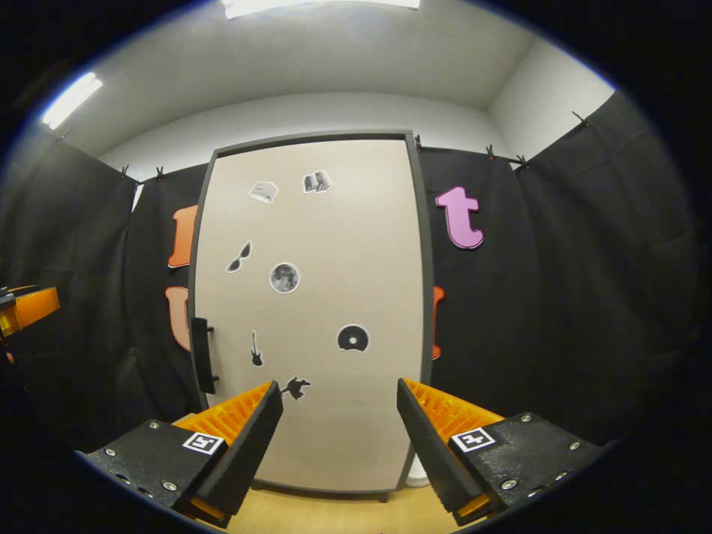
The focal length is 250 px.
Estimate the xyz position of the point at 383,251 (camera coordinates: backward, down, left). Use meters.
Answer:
(-0.357, -0.026, -0.041)

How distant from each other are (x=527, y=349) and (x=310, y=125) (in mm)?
1789

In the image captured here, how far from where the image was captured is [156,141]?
3.415 ft

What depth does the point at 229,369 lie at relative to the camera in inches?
12.67

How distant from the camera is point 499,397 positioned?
708 millimetres

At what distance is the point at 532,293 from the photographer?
768 mm

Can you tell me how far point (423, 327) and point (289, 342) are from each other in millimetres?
202

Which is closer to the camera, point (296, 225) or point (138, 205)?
point (296, 225)

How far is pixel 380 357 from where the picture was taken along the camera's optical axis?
332 millimetres

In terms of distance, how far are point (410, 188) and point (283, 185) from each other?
0.699ft

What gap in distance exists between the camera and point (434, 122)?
1292mm

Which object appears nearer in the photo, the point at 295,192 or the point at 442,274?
the point at 295,192

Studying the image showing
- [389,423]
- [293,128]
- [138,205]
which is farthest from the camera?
[293,128]

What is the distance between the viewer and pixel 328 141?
39.2cm

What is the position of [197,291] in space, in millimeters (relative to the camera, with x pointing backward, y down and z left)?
(-338, 45, 264)

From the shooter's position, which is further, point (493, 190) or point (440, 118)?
point (440, 118)

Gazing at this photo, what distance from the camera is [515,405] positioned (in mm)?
694

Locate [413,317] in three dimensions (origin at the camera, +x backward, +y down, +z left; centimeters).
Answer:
(-34.2, 8.4, -8.6)

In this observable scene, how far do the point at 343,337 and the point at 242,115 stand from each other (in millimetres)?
1751

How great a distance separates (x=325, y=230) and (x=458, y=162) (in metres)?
0.84

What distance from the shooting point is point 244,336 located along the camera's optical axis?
1.087 feet

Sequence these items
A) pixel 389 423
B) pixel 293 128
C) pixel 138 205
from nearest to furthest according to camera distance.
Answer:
pixel 389 423, pixel 138 205, pixel 293 128

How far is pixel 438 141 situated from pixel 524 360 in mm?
1431
